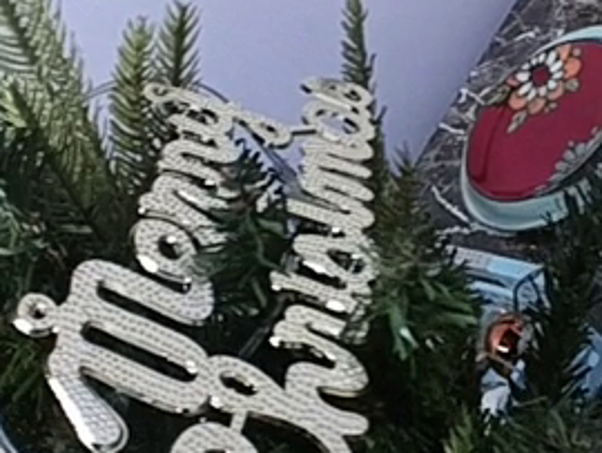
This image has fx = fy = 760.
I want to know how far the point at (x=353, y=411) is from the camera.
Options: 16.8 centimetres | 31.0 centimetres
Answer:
16.8 centimetres
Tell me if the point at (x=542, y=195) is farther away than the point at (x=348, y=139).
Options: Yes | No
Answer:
Yes
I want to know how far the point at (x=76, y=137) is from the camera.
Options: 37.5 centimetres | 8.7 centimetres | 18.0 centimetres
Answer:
18.0 centimetres
